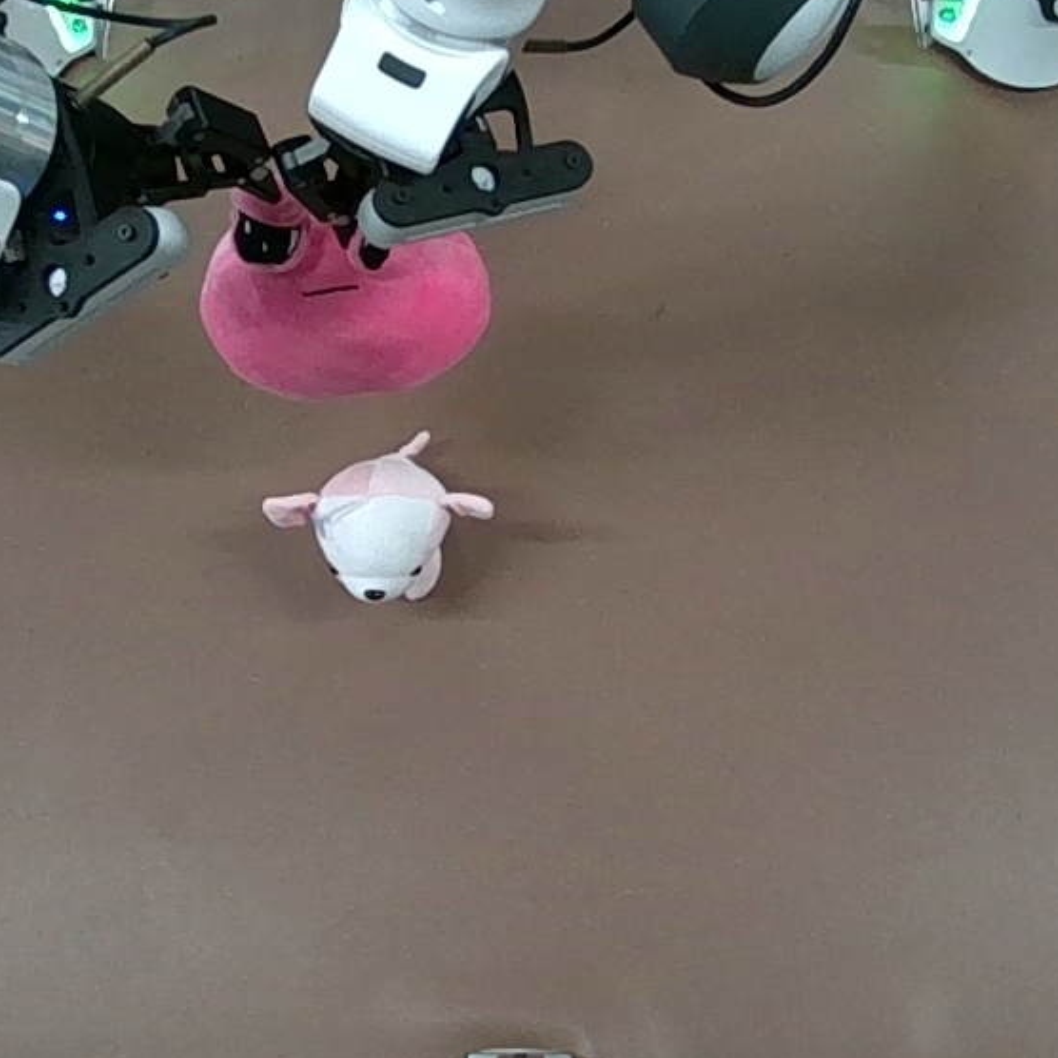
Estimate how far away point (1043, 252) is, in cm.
121.0
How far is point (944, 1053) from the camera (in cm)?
96.2
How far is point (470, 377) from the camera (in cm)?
117.3
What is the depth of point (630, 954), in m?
0.996
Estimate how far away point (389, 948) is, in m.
1.001
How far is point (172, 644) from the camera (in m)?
1.095
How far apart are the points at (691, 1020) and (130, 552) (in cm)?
61.6
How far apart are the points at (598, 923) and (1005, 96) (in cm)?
90.5
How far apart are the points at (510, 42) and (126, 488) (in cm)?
70.3
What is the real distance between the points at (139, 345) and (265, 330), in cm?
41.6
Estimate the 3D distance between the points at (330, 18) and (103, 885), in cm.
88.0
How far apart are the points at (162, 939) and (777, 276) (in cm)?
80.5
